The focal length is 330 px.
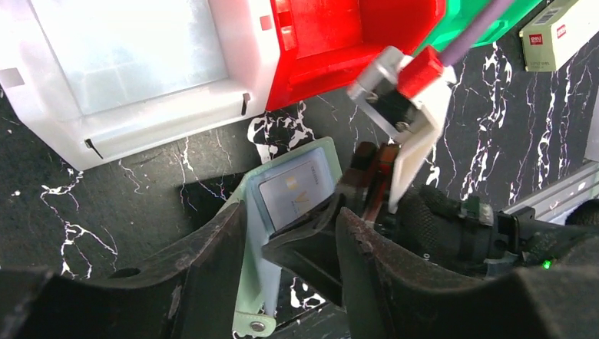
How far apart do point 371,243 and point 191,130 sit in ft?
0.493

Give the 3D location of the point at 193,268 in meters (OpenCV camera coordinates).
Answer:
(-0.024, 0.023, 0.075)

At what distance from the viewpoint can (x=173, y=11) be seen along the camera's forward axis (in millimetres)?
211

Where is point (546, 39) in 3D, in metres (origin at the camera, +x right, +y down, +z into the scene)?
(0.268, -0.141, 0.359)

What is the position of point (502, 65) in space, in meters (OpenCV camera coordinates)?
(0.232, -0.119, 0.379)

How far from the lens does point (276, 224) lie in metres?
0.286

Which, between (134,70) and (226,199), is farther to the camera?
(226,199)

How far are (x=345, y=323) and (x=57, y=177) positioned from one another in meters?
0.328

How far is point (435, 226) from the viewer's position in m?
0.181

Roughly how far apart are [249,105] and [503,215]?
16.3cm

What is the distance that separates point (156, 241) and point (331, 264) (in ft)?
0.446

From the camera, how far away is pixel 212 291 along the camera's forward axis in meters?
0.085

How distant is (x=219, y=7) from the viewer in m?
0.202

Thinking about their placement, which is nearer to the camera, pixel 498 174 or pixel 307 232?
pixel 307 232

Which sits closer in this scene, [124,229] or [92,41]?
[92,41]

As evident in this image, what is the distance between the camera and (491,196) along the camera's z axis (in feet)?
1.474

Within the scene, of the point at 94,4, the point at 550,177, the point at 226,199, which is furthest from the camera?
the point at 550,177

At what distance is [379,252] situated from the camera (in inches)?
3.45

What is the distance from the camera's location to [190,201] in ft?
0.845

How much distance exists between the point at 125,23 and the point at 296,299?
0.932ft

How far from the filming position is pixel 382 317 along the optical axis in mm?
67

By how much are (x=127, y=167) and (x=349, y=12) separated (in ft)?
0.683

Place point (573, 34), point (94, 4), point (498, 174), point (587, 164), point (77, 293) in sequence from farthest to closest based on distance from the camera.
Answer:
1. point (587, 164)
2. point (498, 174)
3. point (573, 34)
4. point (94, 4)
5. point (77, 293)
